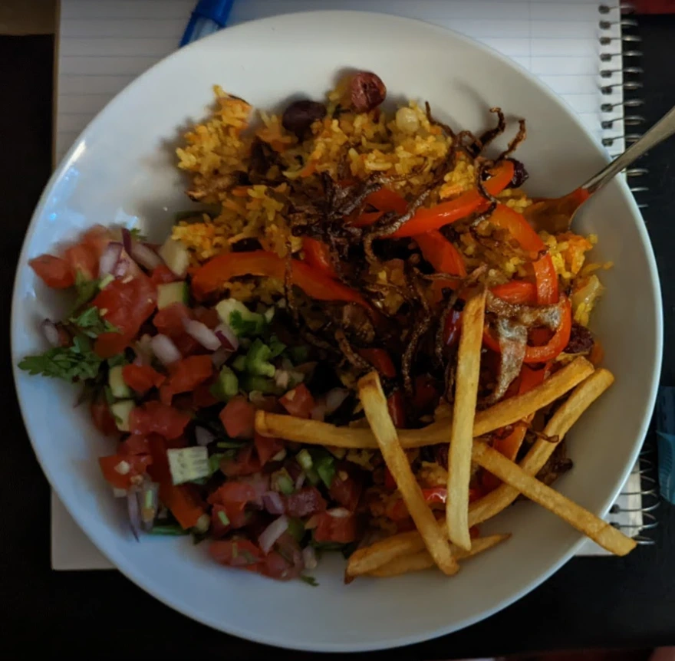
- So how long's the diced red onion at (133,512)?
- 2.0 cm
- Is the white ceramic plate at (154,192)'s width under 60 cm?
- yes
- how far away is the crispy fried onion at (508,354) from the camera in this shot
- 35.4 cm
